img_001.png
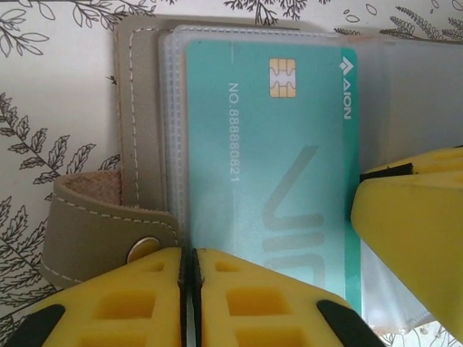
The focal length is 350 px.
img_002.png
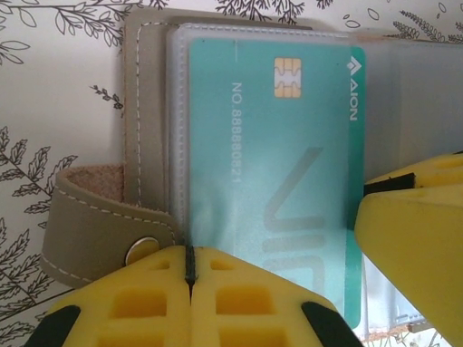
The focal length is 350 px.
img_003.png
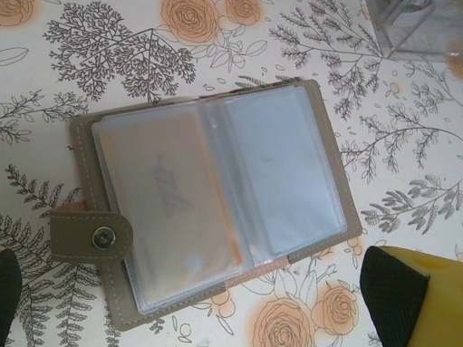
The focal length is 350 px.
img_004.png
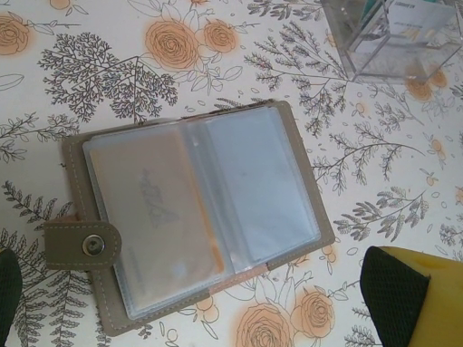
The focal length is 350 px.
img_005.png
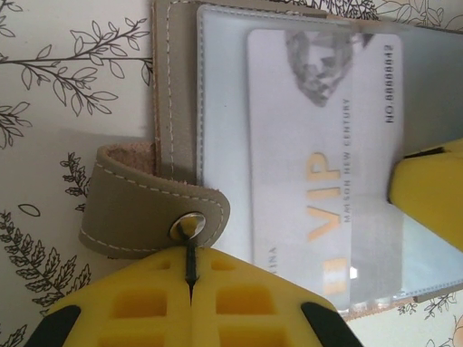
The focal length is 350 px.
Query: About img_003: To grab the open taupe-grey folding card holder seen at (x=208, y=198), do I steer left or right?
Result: right
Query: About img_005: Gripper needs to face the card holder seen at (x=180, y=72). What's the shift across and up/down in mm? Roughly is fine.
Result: left by 3; up by 46
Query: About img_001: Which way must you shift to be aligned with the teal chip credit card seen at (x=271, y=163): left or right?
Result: right
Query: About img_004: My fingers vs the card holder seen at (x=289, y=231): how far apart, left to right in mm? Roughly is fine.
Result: right by 64
